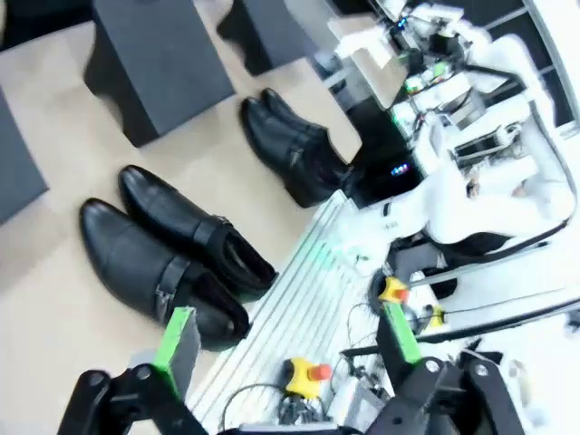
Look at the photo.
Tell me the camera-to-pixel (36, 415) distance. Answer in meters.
Close to 0.247 m.
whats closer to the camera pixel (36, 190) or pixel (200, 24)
Looks like pixel (36, 190).
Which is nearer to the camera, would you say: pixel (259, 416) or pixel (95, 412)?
Should be pixel (95, 412).
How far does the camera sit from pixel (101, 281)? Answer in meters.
Close to 0.371 m.
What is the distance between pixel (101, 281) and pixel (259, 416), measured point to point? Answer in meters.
Looks like 0.454 m.
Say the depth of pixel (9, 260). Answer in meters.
It's 0.285 m away.
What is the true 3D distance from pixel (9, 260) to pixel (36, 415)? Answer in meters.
Around 0.186 m, point to point.
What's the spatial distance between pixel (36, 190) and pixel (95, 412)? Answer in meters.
They're about 0.318 m apart.
